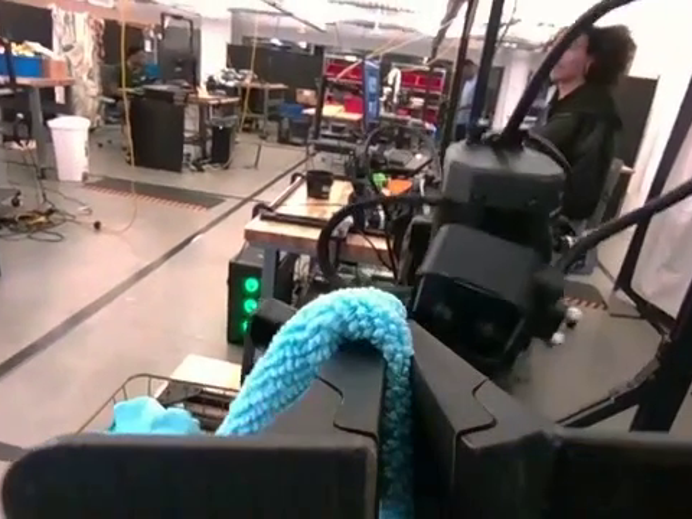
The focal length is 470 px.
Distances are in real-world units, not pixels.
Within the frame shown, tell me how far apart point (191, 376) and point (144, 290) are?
95.26 inches

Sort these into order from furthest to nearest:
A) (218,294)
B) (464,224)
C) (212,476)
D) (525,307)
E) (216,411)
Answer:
(218,294), (216,411), (464,224), (525,307), (212,476)

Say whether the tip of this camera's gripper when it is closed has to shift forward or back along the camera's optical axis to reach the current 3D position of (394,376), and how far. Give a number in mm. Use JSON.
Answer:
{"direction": "back", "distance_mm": 25}

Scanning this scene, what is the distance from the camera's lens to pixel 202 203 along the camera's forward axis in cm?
485.8

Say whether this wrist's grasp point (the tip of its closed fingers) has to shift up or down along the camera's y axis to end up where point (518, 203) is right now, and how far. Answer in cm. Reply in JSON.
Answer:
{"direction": "up", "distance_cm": 4.8}

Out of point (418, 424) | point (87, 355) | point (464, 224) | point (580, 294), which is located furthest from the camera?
point (580, 294)

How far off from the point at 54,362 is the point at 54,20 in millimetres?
4499

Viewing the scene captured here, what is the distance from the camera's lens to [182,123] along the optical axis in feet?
17.859

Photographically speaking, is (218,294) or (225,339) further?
(218,294)

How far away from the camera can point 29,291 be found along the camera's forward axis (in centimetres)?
284.8

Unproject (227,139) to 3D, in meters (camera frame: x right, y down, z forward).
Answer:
(-1.504, -1.521, 5.909)

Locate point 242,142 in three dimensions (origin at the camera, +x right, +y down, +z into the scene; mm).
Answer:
(-1379, -1571, 6256)

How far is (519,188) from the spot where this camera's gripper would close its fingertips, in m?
0.154

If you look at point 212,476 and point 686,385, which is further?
point 686,385

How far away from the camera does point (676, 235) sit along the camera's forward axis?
10.827 ft

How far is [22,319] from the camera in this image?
257.1 cm

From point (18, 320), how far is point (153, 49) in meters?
4.103

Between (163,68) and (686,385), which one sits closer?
(686,385)

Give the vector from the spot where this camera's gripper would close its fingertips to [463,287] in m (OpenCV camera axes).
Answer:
(0.038, -0.008, 0.084)

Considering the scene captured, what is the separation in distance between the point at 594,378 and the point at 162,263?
2997mm

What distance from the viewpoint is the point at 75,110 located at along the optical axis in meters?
5.317

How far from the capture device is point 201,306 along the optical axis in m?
2.938

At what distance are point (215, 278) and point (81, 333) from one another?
38.69 inches

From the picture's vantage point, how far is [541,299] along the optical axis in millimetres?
197

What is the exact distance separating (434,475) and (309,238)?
1.706 metres

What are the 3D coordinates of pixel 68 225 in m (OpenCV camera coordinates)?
(-2.335, -0.285, 3.908)

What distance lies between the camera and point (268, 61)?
18.907 ft
